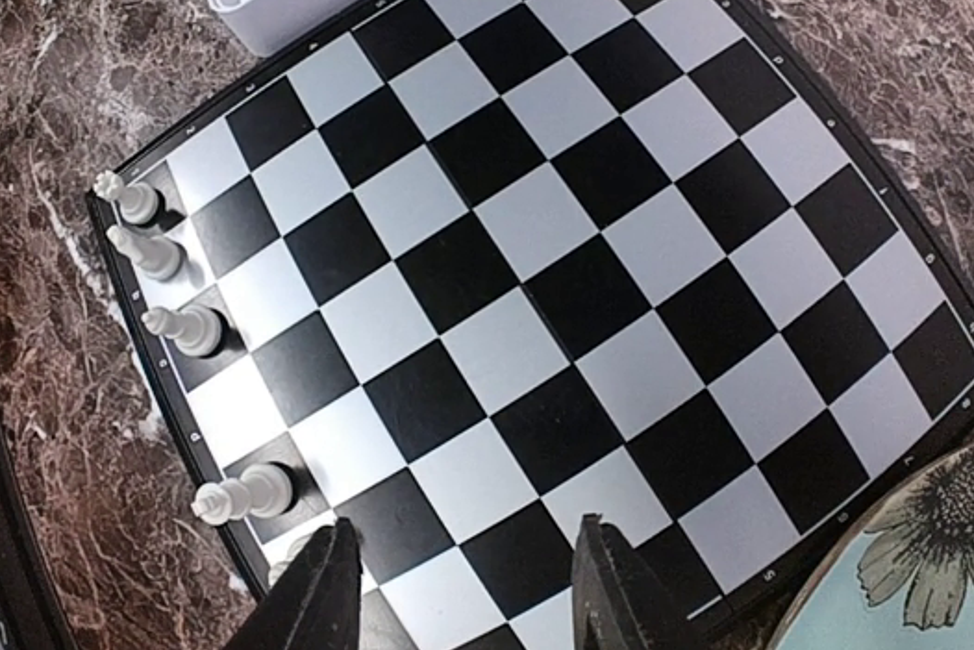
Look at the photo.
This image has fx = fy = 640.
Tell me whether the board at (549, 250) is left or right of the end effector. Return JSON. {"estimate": "right"}
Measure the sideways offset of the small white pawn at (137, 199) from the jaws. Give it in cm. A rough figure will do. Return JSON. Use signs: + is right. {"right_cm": -13}
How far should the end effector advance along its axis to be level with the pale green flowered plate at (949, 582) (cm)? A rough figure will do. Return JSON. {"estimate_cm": 3}
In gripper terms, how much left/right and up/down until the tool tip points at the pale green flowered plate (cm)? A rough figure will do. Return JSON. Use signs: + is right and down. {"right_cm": 18, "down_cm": 10}
